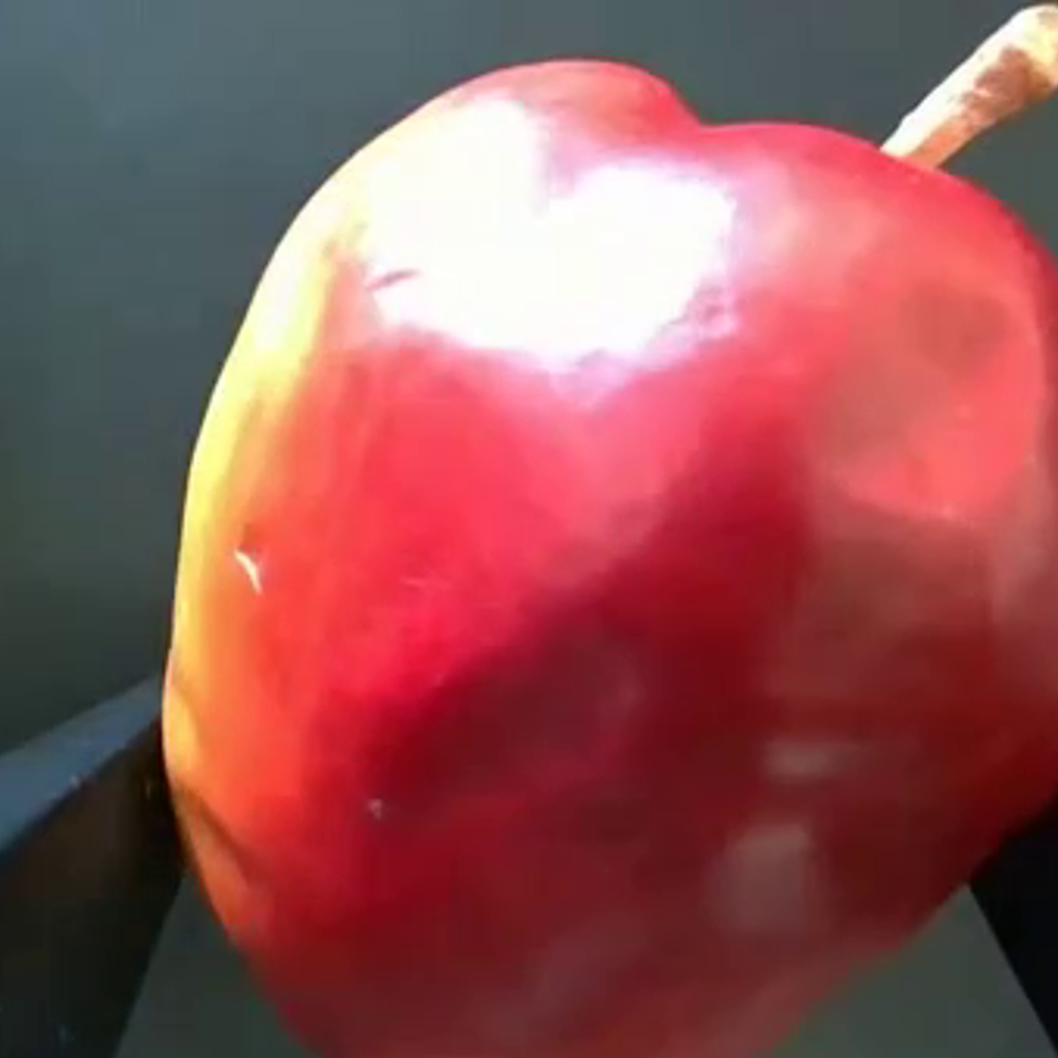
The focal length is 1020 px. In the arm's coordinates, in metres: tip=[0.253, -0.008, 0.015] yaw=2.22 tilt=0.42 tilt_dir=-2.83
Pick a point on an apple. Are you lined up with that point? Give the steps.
Apple: at (638, 578)
Where the gripper would land: (594, 724)
Gap right in the image ≈ -0.010 m (measured parallel to the ground, though from here the point appears right of the landing spot)
Gap up in the image ≈ 0.015 m
Image right, in the arm's axes = (cos(yaw), sin(yaw)) = (cos(2.22), sin(2.22)) = (-0.605, 0.797)
Image up, in the arm's axes = (-sin(yaw), cos(yaw)) = (-0.797, -0.605)
Move = gap right × image right + gap up × image up = -0.010 × (-0.605, 0.797) + 0.015 × (-0.797, -0.605) = (-0.006, -0.017) m
Target = tip + move = (0.253, -0.008) + (-0.006, -0.017) = (0.247, -0.025) m
Distance to move = √((-0.006)² + (-0.017)²) = 0.018 m
Lined up (within 0.02 m)? 0.018 < 0.02, so yes
